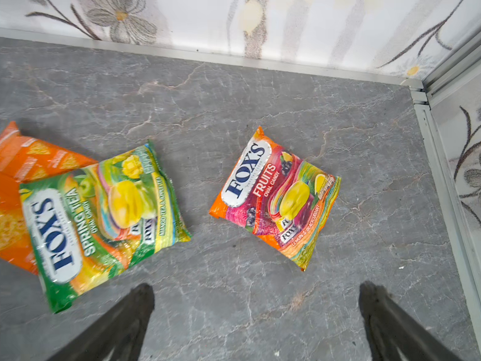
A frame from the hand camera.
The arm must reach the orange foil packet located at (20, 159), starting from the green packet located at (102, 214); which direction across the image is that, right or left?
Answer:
left
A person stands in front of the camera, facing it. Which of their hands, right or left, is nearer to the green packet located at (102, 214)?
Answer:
right
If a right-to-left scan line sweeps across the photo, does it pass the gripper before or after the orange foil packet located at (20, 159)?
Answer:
before
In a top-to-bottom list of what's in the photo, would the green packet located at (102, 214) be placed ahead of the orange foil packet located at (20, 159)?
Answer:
no
